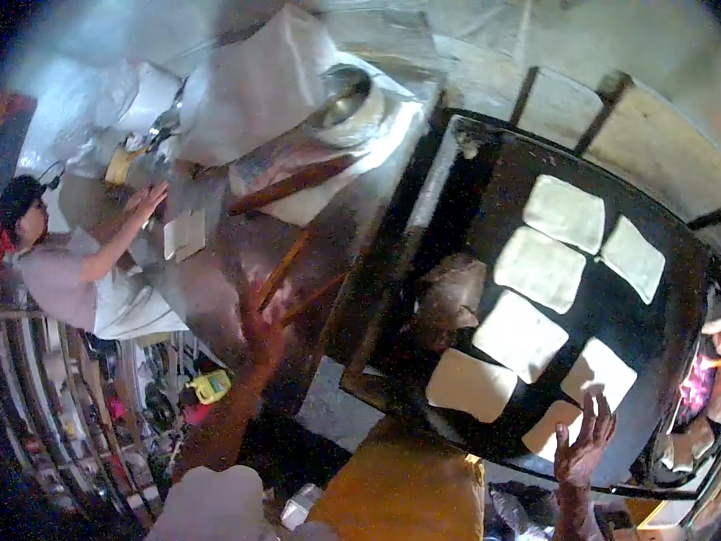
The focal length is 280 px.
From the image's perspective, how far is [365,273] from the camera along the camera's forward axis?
0.502 m

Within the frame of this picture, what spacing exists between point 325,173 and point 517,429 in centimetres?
59.2

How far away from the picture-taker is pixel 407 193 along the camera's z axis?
51.0 cm

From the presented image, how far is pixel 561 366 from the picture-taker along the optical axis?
36.5cm

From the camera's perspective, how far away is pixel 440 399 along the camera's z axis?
44.5cm

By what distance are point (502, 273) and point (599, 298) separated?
20.0 centimetres

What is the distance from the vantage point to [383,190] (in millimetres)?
484

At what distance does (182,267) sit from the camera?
27.57 inches

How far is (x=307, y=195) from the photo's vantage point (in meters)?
0.514

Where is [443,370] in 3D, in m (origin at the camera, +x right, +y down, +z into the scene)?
(0.146, 0.177, 0.453)

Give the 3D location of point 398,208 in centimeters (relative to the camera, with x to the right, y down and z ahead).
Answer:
(7.0, -11.5, 50.6)

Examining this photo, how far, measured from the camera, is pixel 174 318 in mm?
816

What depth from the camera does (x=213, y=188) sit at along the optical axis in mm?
629

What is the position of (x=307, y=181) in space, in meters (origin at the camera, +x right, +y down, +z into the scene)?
(-0.104, -0.172, 0.510)

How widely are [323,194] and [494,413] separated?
0.506 m
